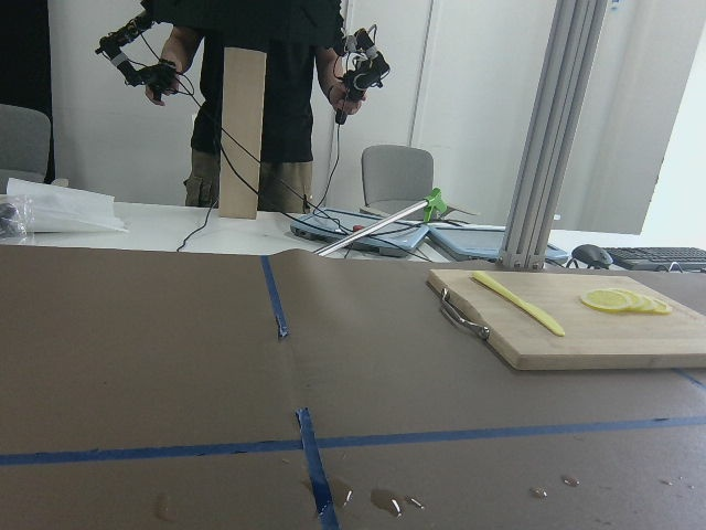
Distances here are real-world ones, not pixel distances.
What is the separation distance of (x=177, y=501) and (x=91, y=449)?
73 mm

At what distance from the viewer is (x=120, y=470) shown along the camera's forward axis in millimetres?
306

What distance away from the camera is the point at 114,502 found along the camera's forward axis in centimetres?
28.3

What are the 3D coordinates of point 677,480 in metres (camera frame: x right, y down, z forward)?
(0.228, 0.150, 0.358)

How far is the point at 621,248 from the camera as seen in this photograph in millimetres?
1410

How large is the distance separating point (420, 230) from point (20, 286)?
0.891 metres

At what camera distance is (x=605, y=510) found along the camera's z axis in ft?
1.059

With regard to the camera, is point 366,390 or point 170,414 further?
point 366,390

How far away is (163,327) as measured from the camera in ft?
1.582

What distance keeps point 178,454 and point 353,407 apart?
5.20 inches

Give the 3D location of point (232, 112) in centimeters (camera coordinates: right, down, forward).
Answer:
(-28.3, -36.3, 119.5)

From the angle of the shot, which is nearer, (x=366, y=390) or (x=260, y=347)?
(x=366, y=390)

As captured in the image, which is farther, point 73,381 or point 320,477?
point 73,381

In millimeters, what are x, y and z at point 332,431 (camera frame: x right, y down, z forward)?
(-15, 116, 366)

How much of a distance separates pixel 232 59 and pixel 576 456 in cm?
108.8

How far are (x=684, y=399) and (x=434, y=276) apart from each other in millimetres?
305

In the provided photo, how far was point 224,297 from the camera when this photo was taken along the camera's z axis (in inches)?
22.12

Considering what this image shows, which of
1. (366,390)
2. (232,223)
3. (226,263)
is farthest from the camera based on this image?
(232,223)

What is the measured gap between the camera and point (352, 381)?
43.2cm

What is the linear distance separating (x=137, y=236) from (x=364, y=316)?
0.672 meters

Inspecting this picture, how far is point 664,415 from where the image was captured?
1.438ft

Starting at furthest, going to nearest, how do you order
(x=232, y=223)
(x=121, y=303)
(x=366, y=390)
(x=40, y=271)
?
(x=232, y=223) > (x=40, y=271) > (x=121, y=303) > (x=366, y=390)

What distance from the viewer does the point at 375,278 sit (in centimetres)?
67.8
